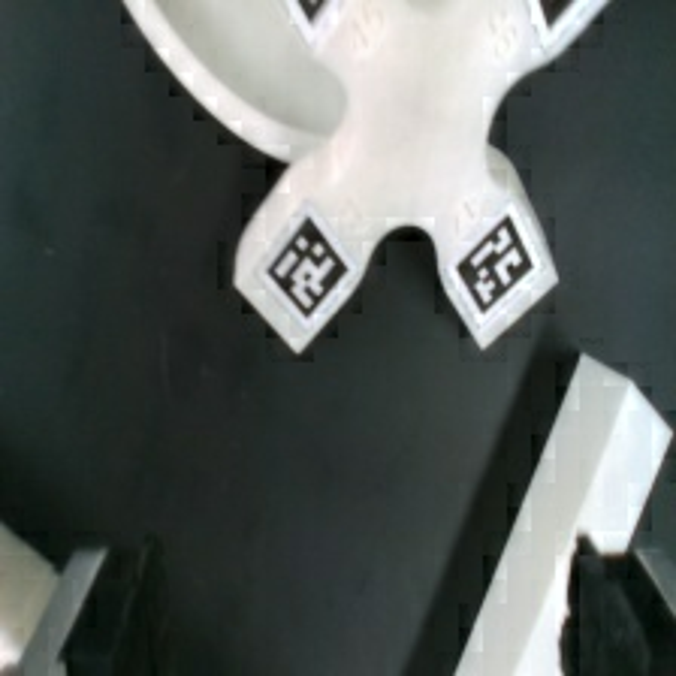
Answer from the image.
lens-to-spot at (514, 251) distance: 163 mm
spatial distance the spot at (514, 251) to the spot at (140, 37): 137 mm
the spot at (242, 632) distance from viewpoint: 192 mm
